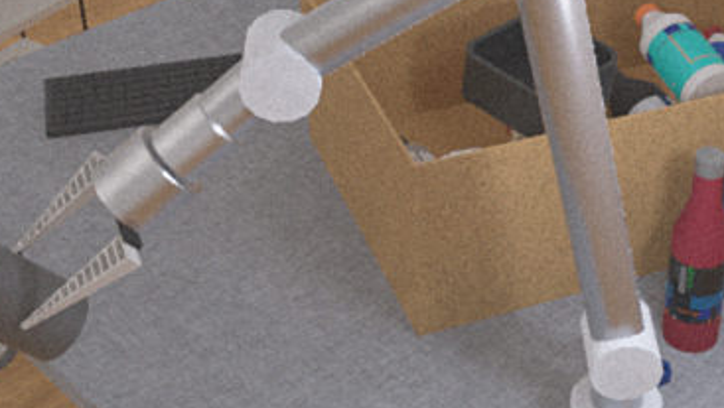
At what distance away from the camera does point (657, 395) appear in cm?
136.0

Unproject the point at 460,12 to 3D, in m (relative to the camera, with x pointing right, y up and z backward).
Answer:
(0.124, 0.240, -1.758)

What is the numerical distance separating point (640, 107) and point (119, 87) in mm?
683

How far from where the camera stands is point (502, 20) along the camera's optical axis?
70.27 inches

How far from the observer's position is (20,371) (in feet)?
9.03

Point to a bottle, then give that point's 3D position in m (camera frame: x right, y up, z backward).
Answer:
(699,261), at (0.334, -0.057, -1.378)

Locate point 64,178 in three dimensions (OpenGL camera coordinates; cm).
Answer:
(-36.0, 3.2, -175.2)

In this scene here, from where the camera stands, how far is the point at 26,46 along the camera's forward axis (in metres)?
2.75

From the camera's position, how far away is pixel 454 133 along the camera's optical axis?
5.869 feet

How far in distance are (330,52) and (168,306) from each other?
1.642 ft

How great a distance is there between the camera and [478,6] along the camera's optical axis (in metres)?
1.76

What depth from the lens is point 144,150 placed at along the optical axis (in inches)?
47.32

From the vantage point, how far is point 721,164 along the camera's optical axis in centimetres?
132.7
